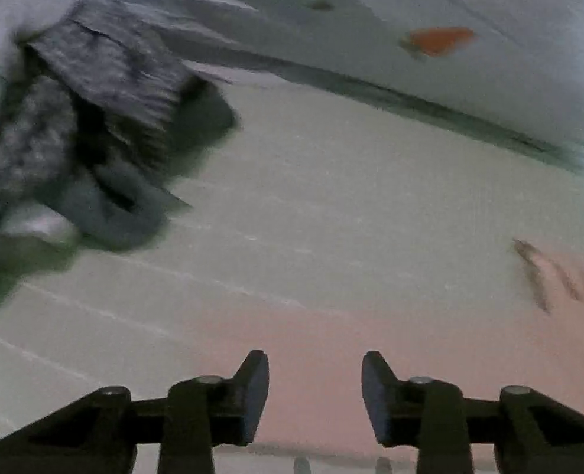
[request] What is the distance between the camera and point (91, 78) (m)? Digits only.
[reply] 0.291
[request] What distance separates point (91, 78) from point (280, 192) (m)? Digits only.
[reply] 0.182
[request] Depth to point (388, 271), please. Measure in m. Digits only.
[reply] 0.322
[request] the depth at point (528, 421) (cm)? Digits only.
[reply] 7.4
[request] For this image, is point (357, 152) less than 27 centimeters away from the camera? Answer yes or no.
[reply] No
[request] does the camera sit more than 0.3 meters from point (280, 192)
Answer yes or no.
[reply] Yes
